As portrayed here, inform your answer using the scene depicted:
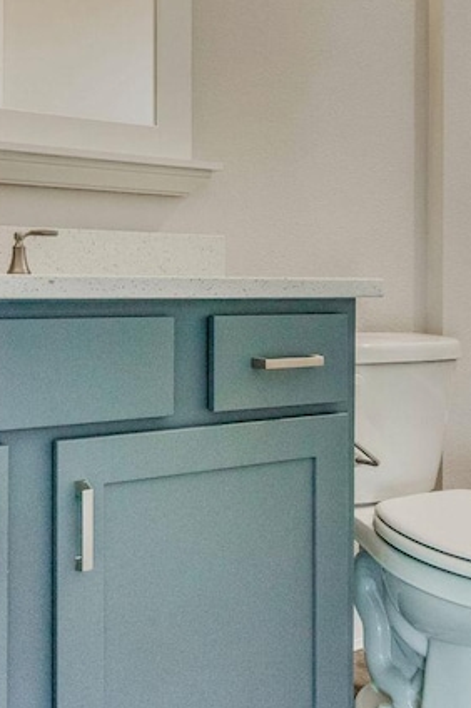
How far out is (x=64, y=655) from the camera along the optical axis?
1.09m

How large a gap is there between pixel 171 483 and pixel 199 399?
0.12m

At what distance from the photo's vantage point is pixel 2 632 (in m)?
1.05

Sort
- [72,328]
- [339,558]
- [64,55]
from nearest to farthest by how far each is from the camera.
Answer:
[72,328] → [339,558] → [64,55]

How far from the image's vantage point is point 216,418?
1.20m

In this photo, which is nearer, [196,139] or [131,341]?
[131,341]

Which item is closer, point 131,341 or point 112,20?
point 131,341

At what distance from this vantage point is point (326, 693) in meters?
1.32

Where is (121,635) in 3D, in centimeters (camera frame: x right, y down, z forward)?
(-15, 36, 114)

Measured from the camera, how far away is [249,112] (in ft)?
6.10

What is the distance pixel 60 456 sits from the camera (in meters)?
1.08

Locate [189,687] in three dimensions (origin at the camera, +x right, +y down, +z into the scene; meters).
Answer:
(-0.06, 0.45, 1.19)

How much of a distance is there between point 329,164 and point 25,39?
760mm

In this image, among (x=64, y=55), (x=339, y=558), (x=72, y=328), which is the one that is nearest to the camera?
(x=72, y=328)

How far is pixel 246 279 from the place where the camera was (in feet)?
3.90

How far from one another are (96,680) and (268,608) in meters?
0.27

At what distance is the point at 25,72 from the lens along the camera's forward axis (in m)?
1.57

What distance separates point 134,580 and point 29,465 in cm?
21

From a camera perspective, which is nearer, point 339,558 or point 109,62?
point 339,558

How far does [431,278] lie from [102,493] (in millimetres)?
1276

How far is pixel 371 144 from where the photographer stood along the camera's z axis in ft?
6.69

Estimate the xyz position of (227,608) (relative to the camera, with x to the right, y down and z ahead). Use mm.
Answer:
(-9, 355, 1215)

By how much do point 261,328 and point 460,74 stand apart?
124cm
